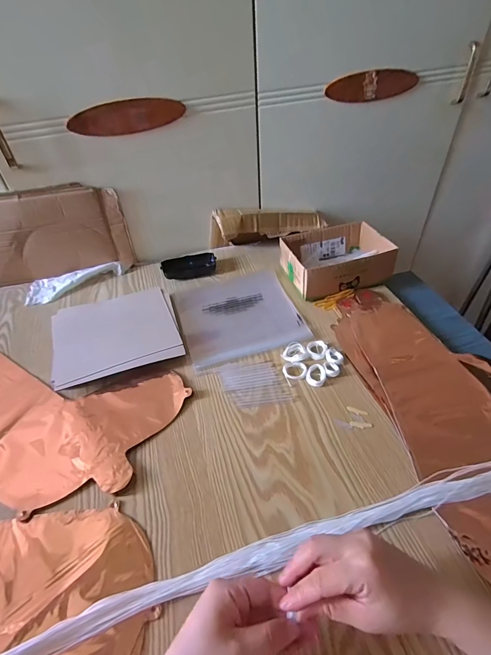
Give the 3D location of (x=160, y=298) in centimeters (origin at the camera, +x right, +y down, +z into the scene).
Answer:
(-15.6, -5.4, 63.9)

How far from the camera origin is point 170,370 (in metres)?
0.540

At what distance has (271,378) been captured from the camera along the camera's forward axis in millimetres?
522

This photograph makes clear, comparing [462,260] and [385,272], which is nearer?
[385,272]

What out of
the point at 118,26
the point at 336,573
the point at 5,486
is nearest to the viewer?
the point at 336,573

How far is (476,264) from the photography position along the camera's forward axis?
1159 millimetres

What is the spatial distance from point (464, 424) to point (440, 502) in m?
0.121

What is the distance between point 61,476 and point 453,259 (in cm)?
131.2

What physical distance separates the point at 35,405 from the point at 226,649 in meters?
0.415

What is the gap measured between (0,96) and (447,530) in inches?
33.24

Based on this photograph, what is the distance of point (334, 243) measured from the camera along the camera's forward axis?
721 millimetres

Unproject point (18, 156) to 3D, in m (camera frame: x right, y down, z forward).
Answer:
(-0.379, -0.284, 0.580)

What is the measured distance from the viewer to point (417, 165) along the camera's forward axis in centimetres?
83.6

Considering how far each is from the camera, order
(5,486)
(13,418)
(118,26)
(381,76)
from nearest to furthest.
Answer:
(5,486) → (13,418) → (118,26) → (381,76)

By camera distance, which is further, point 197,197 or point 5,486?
point 197,197

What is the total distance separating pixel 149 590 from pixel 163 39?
83.7 centimetres

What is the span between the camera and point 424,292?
68.0 cm

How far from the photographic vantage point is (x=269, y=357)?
1.822 feet

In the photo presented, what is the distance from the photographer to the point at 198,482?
42.0cm

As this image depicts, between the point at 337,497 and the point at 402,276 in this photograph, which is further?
the point at 402,276

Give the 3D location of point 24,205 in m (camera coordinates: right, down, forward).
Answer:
(-0.404, -0.224, 0.639)

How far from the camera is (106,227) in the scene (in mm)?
705

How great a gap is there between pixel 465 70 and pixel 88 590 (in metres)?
1.026
